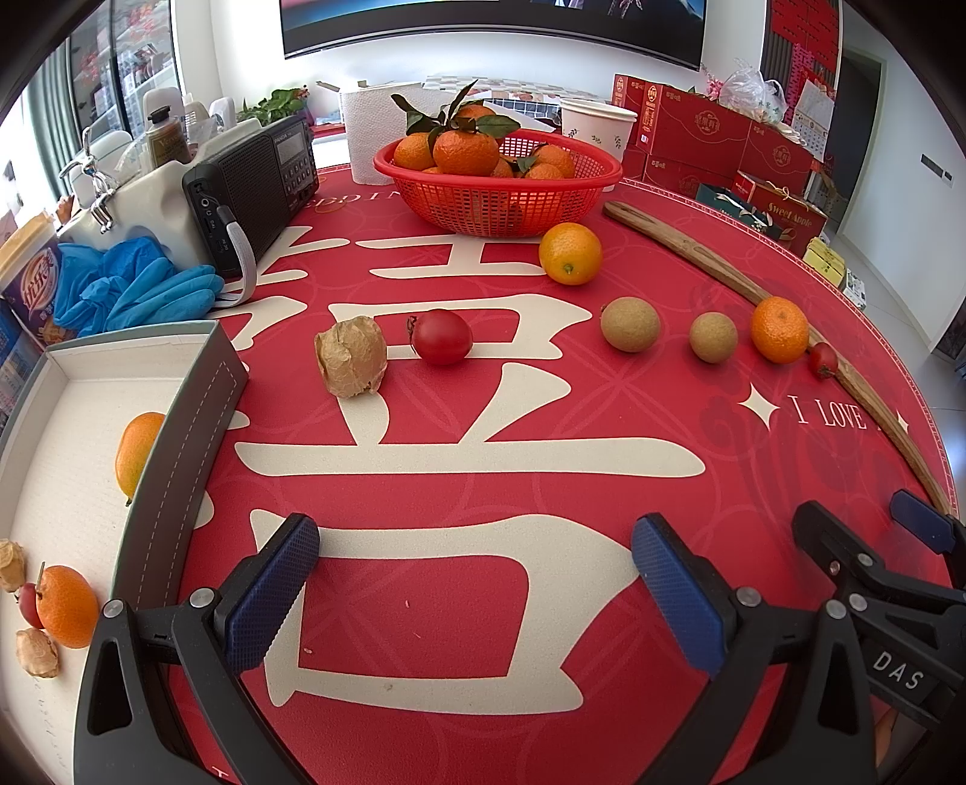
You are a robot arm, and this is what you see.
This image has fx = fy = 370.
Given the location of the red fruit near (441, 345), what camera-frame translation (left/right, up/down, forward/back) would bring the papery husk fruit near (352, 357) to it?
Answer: 3.1 centimeters to the right, then 0.6 centimeters up, then 1.3 centimeters forward
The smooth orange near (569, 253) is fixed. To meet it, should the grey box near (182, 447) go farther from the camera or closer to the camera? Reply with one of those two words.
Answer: Farther
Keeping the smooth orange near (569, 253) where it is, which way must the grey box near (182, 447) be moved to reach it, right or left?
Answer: Right
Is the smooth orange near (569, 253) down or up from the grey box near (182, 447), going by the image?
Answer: Up
